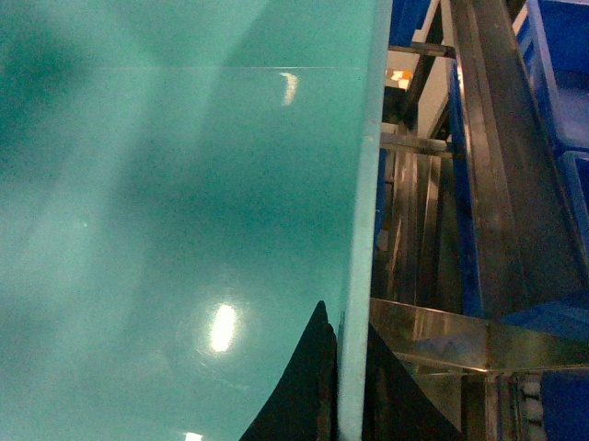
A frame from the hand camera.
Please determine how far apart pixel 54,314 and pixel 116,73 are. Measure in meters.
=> 0.141 meters
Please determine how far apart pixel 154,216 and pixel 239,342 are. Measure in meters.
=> 0.077 meters
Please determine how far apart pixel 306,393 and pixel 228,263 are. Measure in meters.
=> 0.111 meters
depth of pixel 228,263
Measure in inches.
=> 6.7 inches
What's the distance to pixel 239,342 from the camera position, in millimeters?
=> 157 millimeters
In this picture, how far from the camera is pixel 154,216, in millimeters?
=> 185 millimeters
